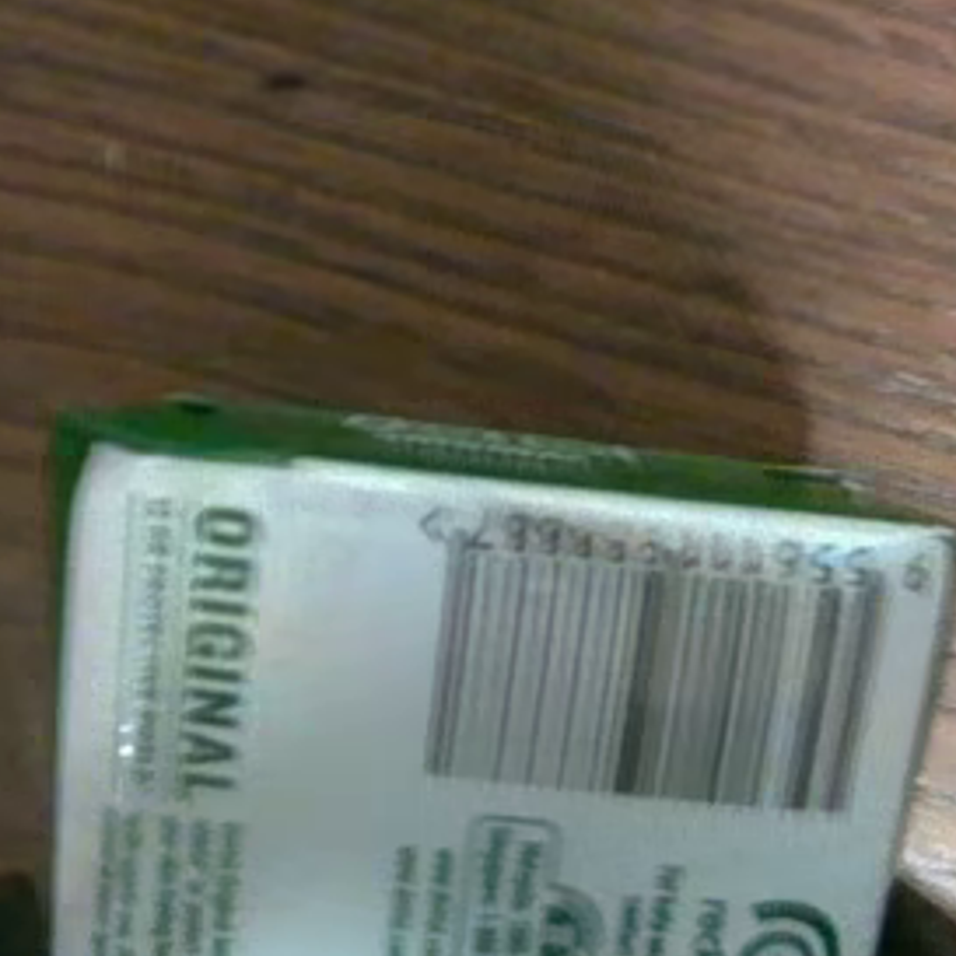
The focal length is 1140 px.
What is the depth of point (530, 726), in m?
0.07
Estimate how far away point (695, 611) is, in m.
0.06
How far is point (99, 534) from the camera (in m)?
0.06
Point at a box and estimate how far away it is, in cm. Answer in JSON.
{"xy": [502, 677], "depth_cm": 6.5}
